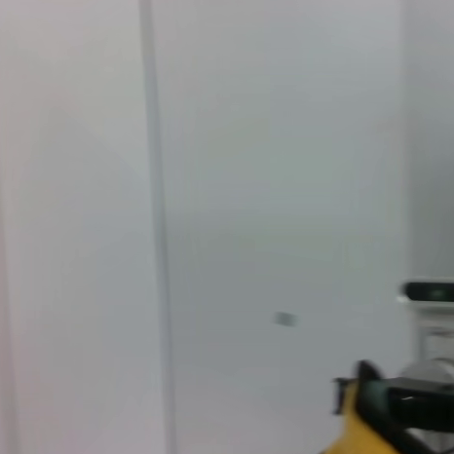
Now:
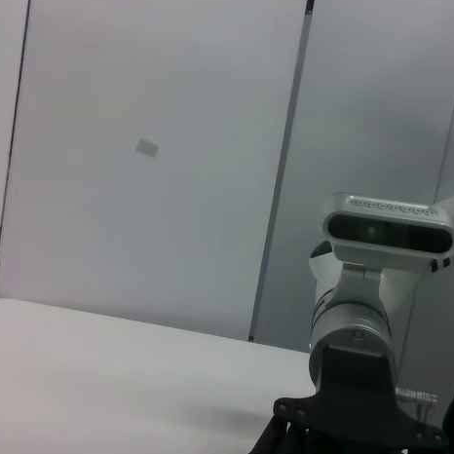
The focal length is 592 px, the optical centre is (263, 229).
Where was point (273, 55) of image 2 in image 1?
[389, 208]
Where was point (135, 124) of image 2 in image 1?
[272, 297]
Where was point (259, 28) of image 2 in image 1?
[372, 187]
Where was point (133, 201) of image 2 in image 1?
[281, 369]
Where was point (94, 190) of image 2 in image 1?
[244, 365]
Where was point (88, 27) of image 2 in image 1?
[217, 220]
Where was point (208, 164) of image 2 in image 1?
[344, 322]
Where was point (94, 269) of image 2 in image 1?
[254, 440]
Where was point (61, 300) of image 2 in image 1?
out of view
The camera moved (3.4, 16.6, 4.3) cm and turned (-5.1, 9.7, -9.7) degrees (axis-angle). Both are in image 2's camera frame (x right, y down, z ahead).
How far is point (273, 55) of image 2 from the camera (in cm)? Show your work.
Match in image 1: (389, 208)
Lens distortion: small
Without the rotation = (389, 208) rotated by (5.1, -9.7, 9.7) degrees = (294, 169)
Disparity in y = 169 - 55 = 114 px
Pixels from centre = 169 - 229 = -60 px
Depth = (focal length * move down - pixels from centre * move ahead) / disparity = (592 * 16.6 - (-60) * 4.3) / 114 = (9827.2 - (-258)) / 114 = 10085.2 / 114 = 88.5 cm
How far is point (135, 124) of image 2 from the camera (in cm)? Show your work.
Match in image 1: (272, 297)
Lens distortion: small
Without the rotation = (272, 297) rotated by (5.1, -9.7, 9.7) degrees = (164, 237)
Disparity in y = 237 - 124 = 113 px
Pixels from centre = 237 - 229 = 8 px
Depth = (focal length * move down - pixels from centre * move ahead) / disparity = (592 * 16.6 - 8 * 4.3) / 113 = (9827.2 - 34.4) / 113 = 9792.8 / 113 = 86.7 cm
